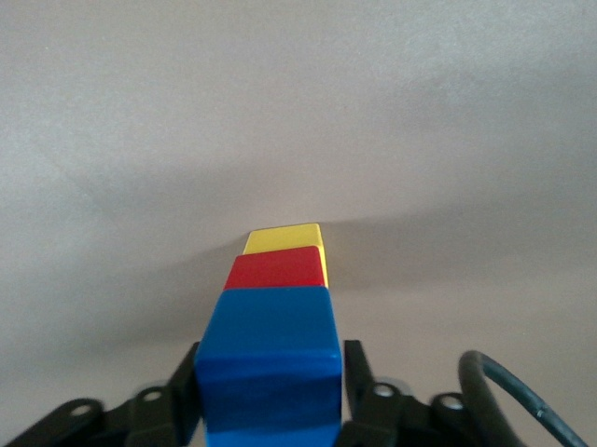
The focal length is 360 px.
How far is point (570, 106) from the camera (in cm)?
23.6
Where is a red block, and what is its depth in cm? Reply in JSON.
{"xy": [276, 269], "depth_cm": 18.4}
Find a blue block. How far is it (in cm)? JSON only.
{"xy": [269, 359], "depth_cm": 12.0}
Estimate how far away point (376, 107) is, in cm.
23.5
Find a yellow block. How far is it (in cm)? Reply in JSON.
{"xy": [284, 237], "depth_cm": 23.6}
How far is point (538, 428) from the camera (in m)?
0.318
